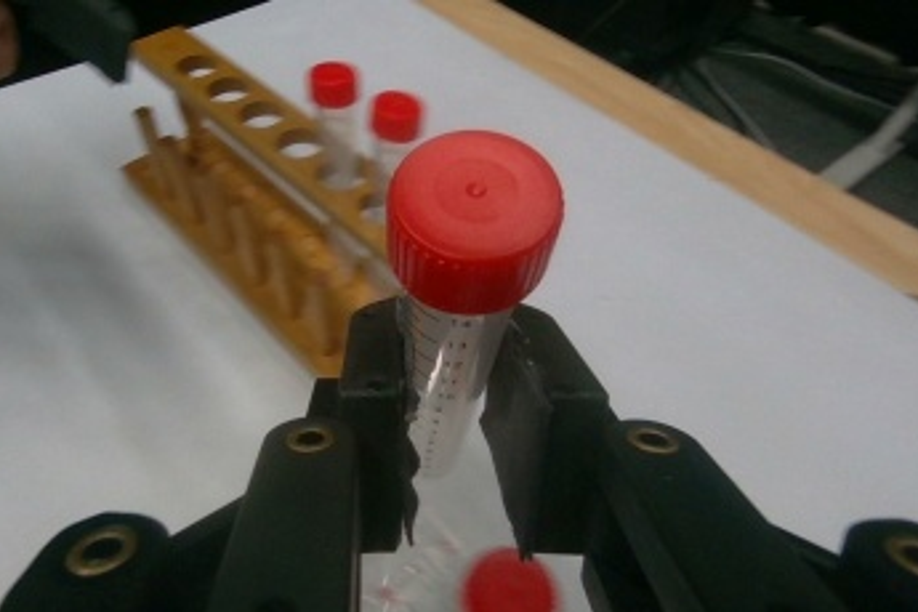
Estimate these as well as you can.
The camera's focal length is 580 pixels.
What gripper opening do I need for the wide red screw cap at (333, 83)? roughly 1.8 cm
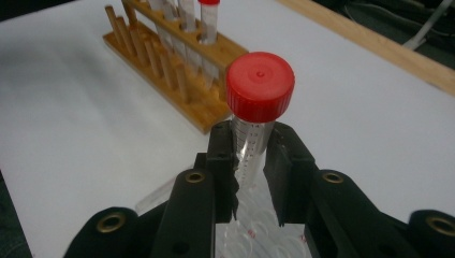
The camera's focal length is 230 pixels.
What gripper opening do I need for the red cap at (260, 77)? roughly 1.6 cm
